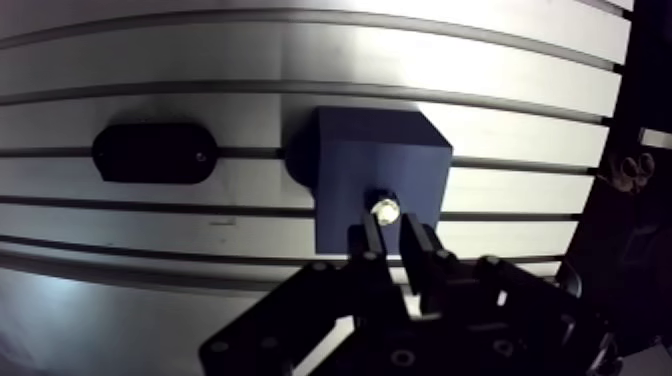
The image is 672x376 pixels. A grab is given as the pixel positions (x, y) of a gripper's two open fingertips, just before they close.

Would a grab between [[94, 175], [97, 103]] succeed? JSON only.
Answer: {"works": false, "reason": "slips"}

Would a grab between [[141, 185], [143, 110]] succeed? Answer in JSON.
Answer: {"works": true}

